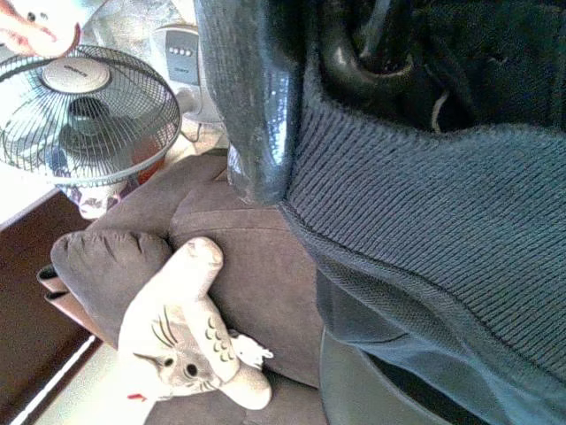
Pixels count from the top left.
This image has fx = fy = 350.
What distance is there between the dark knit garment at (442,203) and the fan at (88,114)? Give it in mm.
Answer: 716 mm
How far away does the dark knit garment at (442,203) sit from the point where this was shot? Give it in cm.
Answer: 6.3 cm
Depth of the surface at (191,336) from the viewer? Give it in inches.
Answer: 27.8 in
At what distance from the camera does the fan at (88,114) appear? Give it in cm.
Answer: 63.8 cm
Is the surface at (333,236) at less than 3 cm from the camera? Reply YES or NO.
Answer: NO
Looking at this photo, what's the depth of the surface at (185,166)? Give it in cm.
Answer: 89.0 cm
